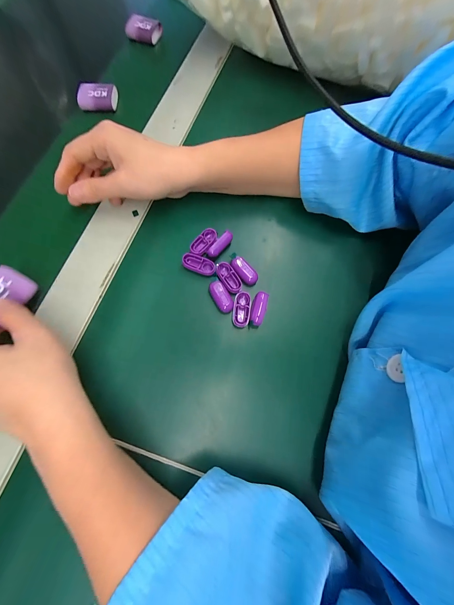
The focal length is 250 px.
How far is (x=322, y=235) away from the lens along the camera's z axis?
0.274 meters

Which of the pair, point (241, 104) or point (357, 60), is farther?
point (241, 104)

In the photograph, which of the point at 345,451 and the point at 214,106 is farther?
the point at 214,106

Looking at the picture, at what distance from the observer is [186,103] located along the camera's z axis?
319 mm

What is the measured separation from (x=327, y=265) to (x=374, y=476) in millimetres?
202

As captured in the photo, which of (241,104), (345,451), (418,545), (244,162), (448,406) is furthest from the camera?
(241,104)

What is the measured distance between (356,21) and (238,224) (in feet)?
0.729

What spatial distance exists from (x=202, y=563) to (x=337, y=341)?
0.735 ft

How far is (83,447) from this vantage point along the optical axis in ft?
0.511

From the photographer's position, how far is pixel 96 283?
0.257 meters

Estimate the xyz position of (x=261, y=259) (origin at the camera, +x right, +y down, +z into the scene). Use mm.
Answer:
(41, -53, 291)

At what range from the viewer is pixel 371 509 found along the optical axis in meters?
0.129

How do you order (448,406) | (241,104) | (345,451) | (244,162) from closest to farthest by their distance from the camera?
(448,406) → (345,451) → (244,162) → (241,104)

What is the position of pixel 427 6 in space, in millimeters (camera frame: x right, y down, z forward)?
(173, -256, 208)

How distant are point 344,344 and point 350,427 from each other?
11.4 centimetres

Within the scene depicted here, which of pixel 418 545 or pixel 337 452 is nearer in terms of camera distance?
pixel 418 545

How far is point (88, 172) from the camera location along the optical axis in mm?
244

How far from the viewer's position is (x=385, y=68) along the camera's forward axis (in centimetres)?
26.5

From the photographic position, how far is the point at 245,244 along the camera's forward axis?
286 mm

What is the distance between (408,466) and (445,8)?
0.357 m

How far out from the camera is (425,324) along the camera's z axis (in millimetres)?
173

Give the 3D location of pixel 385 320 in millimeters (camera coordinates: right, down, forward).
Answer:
(127, 14, 195)

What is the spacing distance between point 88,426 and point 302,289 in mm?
244
